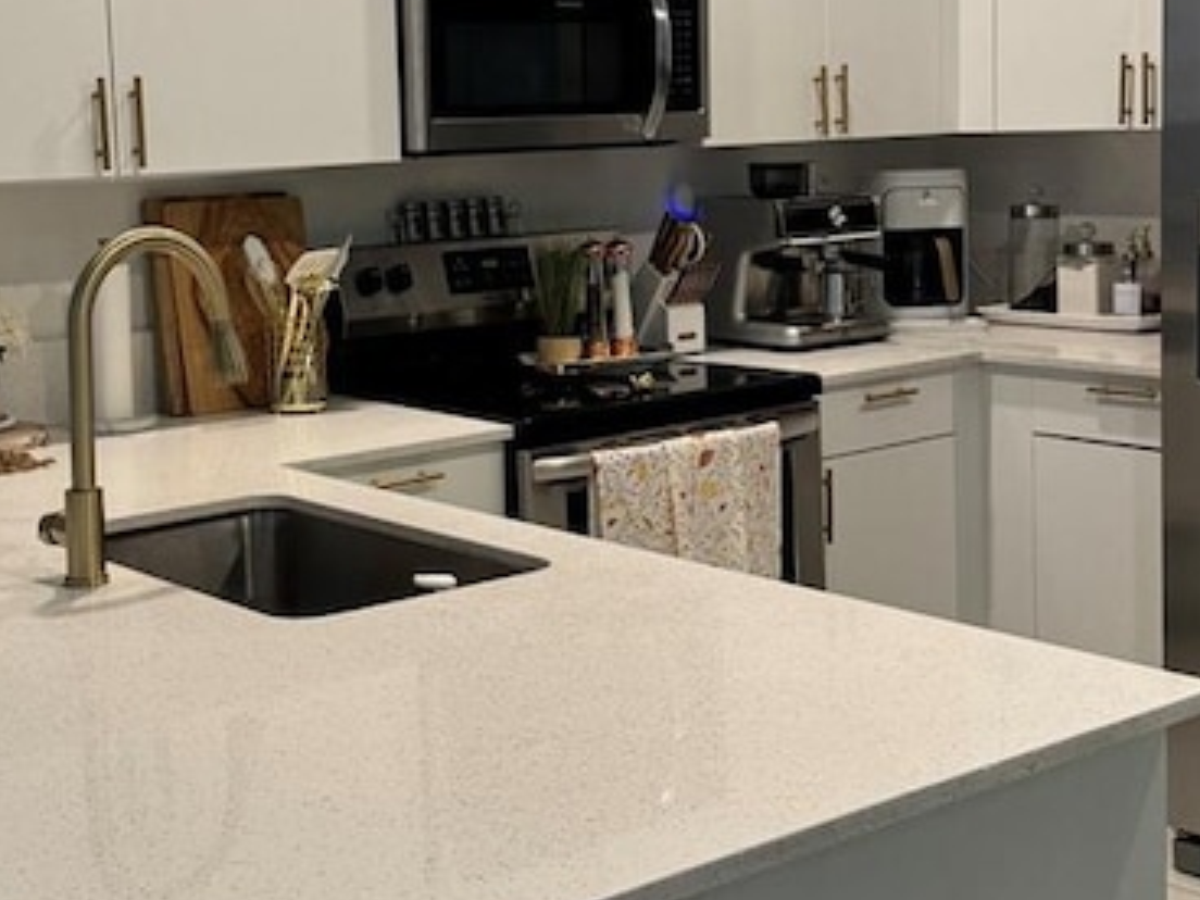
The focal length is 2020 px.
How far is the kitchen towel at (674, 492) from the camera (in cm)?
366.9
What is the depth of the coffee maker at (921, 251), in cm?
472.7
